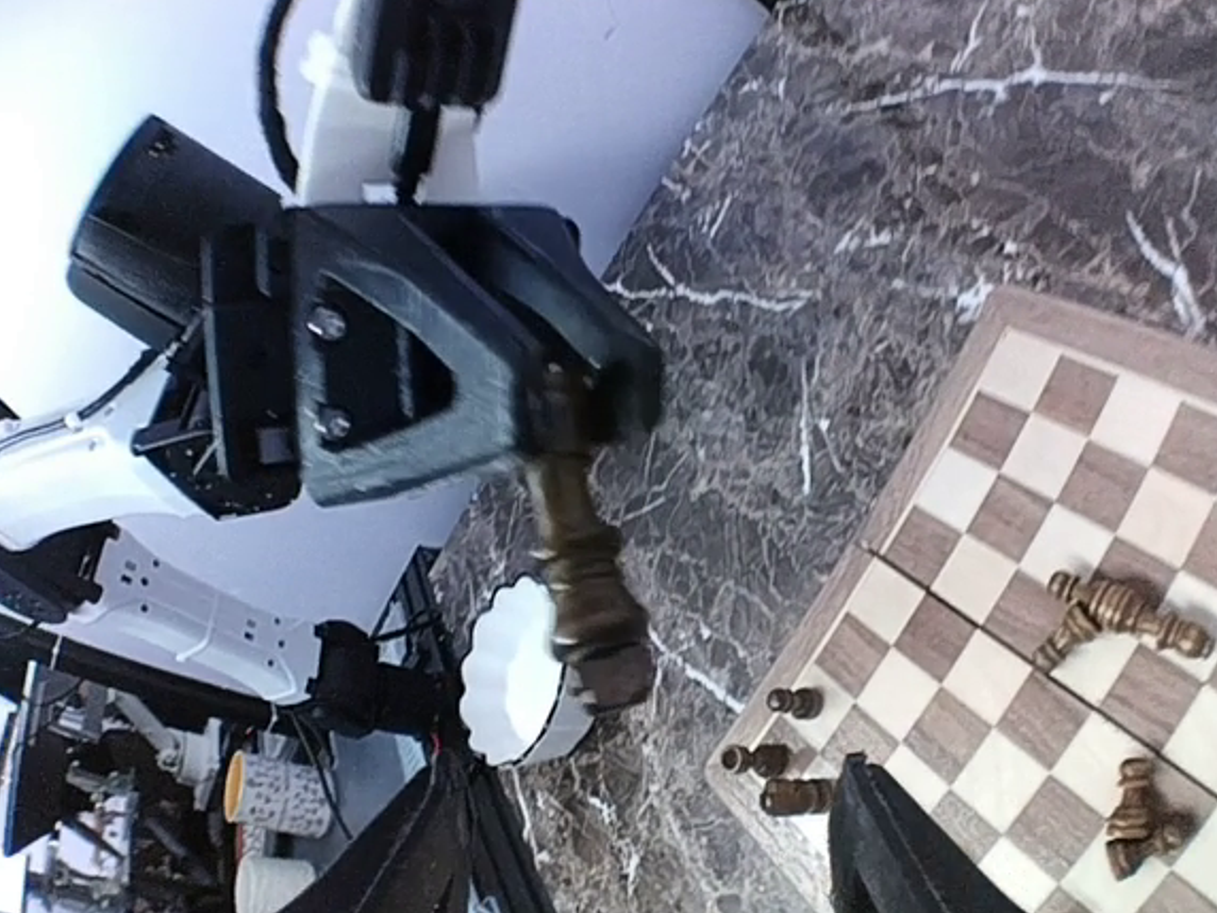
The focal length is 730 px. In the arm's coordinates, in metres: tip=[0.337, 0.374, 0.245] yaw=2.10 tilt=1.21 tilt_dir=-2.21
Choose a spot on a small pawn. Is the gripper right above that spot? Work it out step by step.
Small pawn: pixel (1128, 856)
Spot straight below the gripper: (1064, 798)
Gap right in the picture: about 0.023 m
Gap up in the picture: about -0.025 m
Picture right, in the arm's axes = (cos(yaw), sin(yaw)) = (cos(2.10), sin(2.10)) = (-0.505, 0.863)
Picture up, in the arm's axes = (-sin(yaw), cos(yaw)) = (-0.863, -0.505)
Move = gap right * picture right + gap up * picture up = 0.023 * (-0.505, 0.863) + (-0.025) * (-0.863, -0.505) = (0.010, 0.032) m
Target = tip + move = (0.337, 0.374) + (0.010, 0.032) = (0.347, 0.406) m
Distance to move = sqrt(0.010^2 + 0.032^2) = 0.034 m
Lined up (within 0.02 m)? 0.034 >= 0.02, so no
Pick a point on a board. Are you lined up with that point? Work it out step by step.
Board: pixel (1090, 443)
Spot straight below the gripper: (1064, 798)
Gap right in the picture: about 0.044 m
Gap up in the picture: about 0.132 m
Picture right, in the arm's axes = (cos(yaw), sin(yaw)) = (cos(2.10), sin(2.10)) = (-0.505, 0.863)
Picture up, in the arm's axes = (-sin(yaw), cos(yaw)) = (-0.863, -0.505)
Move = gap right * picture right + gap up * picture up = 0.044 * (-0.505, 0.863) + 0.132 * (-0.863, -0.505) = (-0.136, -0.029) m
Target = tip + move = (0.337, 0.374) + (-0.136, -0.029) = (0.201, 0.345) m
Distance to move = sqrt((-0.136)^2 + (-0.029)^2) = 0.139 m
Lined up (within 0.02 m)? 0.139 >= 0.02, so no
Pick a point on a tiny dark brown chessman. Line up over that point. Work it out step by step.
Tiny dark brown chessman: pixel (803, 703)
Spot straight below the gripper: (1064, 798)
Gap right in the picture: about -0.109 m
Gap up in the picture: about 0.063 m
Picture right, in the arm's axes = (cos(yaw), sin(yaw)) = (cos(2.10), sin(2.10)) = (-0.505, 0.863)
Picture up, in the arm's axes = (-sin(yaw), cos(yaw)) = (-0.863, -0.505)
Move = gap right * picture right + gap up * picture up = -0.109 * (-0.505, 0.863) + 0.063 * (-0.863, -0.505) = (0.001, -0.126) m
Target = tip + move = (0.337, 0.374) + (0.001, -0.126) = (0.338, 0.248) m
Distance to move = sqrt(0.001^2 + (-0.126)^2) = 0.126 m
Lined up before moving (within 0.02 m)? 0.126 >= 0.02, so no
